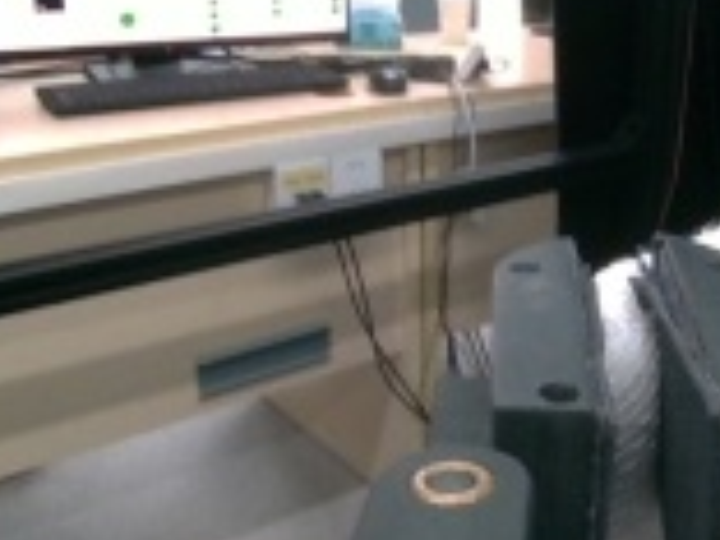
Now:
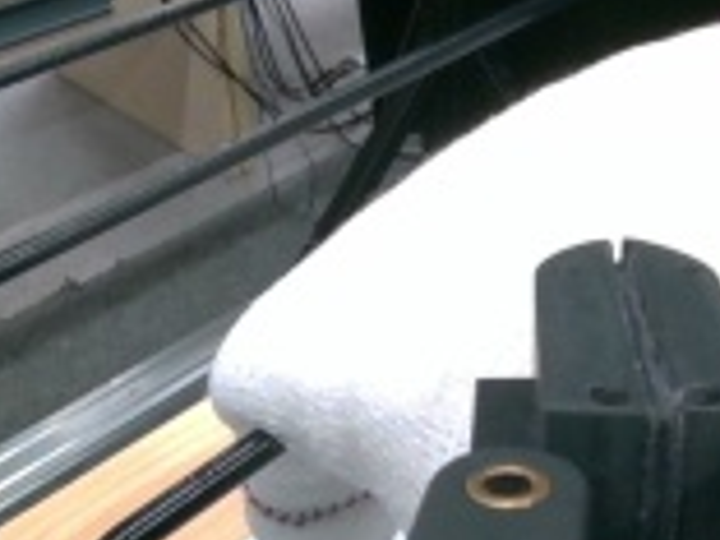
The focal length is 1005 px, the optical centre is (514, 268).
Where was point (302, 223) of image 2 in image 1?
out of view
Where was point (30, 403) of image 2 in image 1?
out of view
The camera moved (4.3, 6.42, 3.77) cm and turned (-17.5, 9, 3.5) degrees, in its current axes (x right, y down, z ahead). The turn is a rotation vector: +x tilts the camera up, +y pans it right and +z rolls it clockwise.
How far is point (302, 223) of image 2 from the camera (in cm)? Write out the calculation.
Same point in image 1: out of view, so can't triangulate
Depth ≈ 163.5 cm
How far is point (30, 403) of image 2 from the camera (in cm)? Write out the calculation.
Same point in image 1: out of view, so can't triangulate
Depth ≈ 130.5 cm
